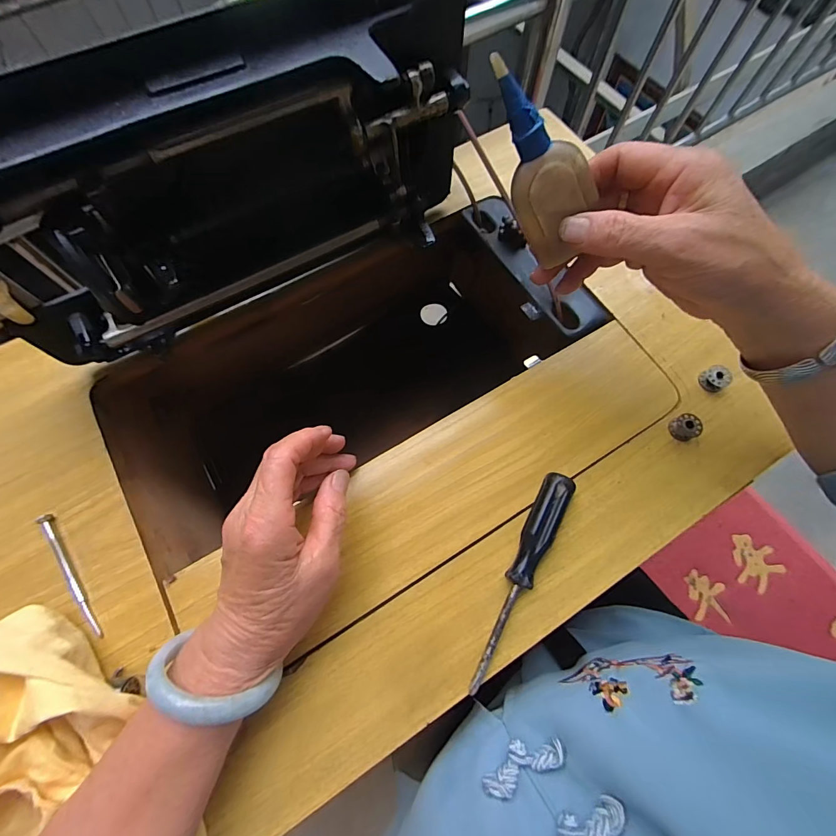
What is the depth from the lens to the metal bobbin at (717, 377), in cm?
33.4
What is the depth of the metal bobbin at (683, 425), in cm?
31.8
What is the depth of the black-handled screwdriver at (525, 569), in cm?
27.5
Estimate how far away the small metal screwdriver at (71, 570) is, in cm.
27.6
